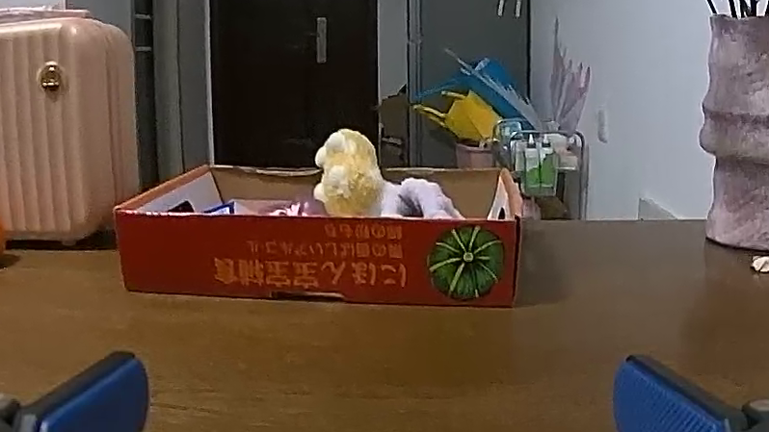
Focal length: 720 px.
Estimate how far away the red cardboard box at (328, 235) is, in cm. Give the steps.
Real size ≈ 32.6 cm
Endpoints: (115, 233), (519, 238)
Apparent size = √((519 - 115)² + (238 - 233)²) = 404 px
Distance = focal length · real size / apparent size = 720 · 32.6 / 404 = 58.1 cm
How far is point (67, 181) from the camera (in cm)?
68.3
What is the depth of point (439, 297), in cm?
54.9
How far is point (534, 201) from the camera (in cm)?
229.6
